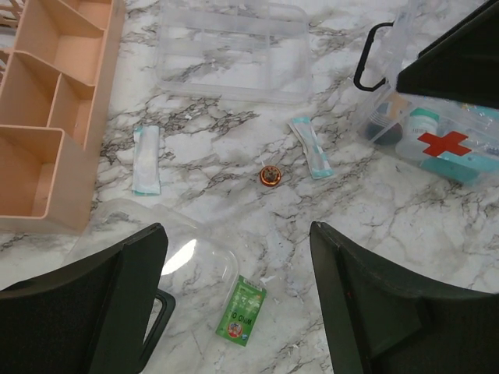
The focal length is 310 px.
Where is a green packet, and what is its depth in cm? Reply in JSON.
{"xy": [242, 311], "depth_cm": 31.2}
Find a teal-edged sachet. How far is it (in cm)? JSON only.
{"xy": [146, 160], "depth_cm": 36.2}
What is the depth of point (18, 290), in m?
0.07
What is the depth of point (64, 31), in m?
0.37
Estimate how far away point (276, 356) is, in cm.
32.4
